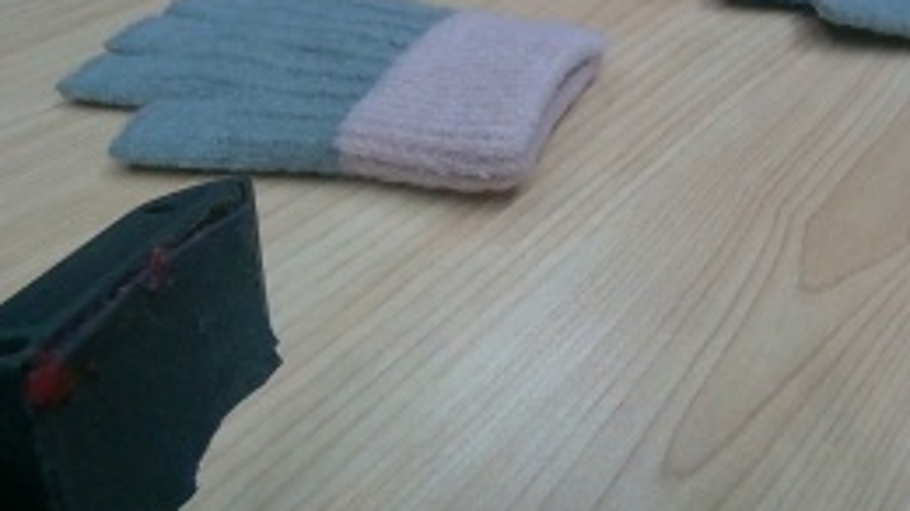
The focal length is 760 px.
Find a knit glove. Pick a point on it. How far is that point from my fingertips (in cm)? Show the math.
Where the fingertips would meet: pixel (621, 236), depth ≈ 11.4 cm
Knit glove: pixel (292, 75), depth ≈ 22.9 cm
Ahead = object depth − fingertip depth = 22.9 − 11.4 = 11.5 cm
Right of the fingertips ≈ -8.9 cm
Down from the fingertips ≈ -4.1 cm
Total distance = √(ahead² + right² + down²) = √(11.5² + (-8.9)² + (-4.1)²) = 15.1 cm
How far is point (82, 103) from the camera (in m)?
0.236
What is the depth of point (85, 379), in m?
0.063
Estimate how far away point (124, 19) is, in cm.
28.3
